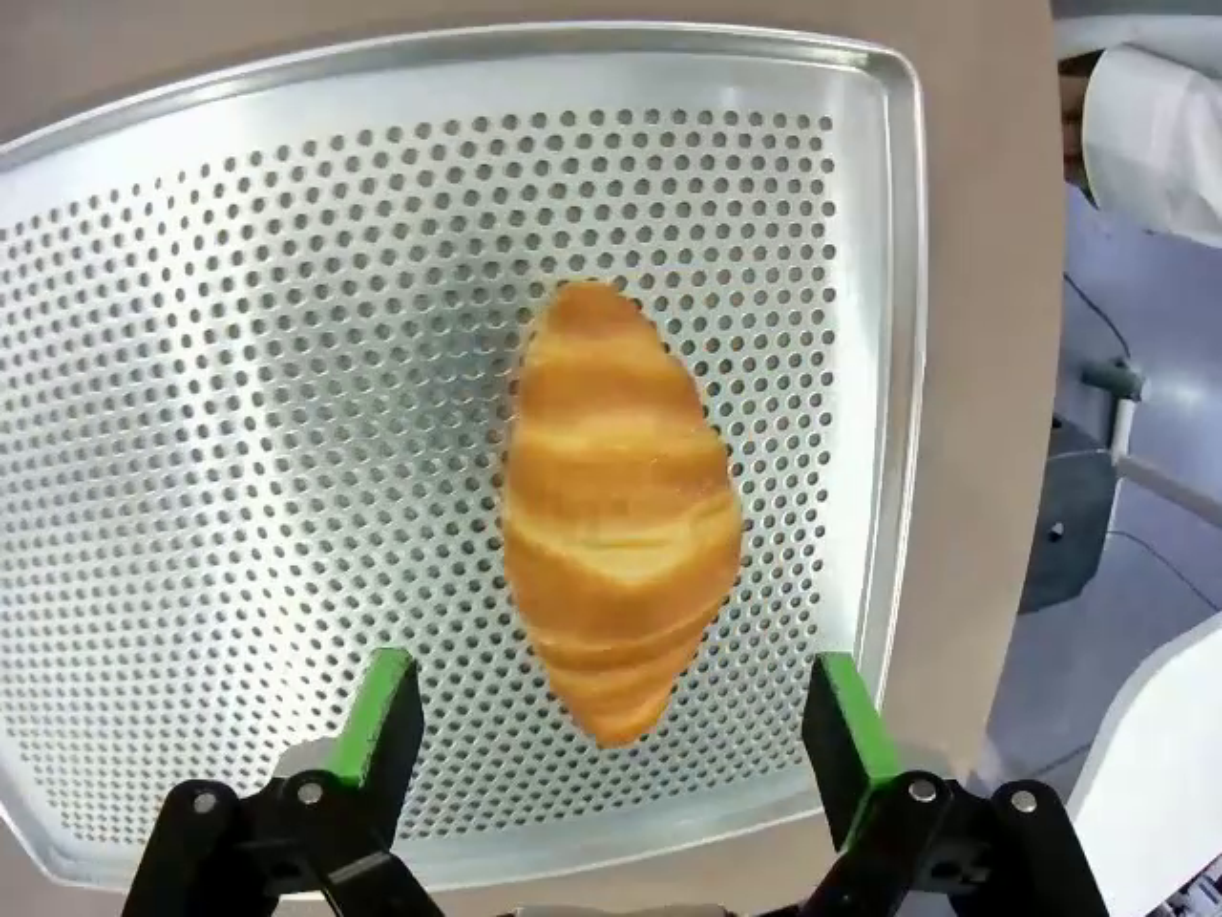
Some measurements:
how wide is the golden-brown croissant, more than 3.5 centimetres? Write 1 for yes and 0 for no.
1
the depth at the golden-brown croissant?
17 centimetres.
camera to the perforated metal tray distance pls
18 centimetres.
